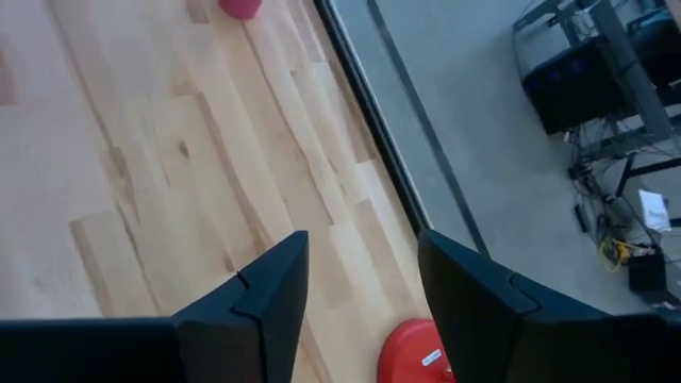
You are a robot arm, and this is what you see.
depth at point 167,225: 37.9 cm
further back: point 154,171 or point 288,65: point 288,65
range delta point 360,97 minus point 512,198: -153.1 cm
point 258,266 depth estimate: 7.9 cm
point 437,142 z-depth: 190.2 cm
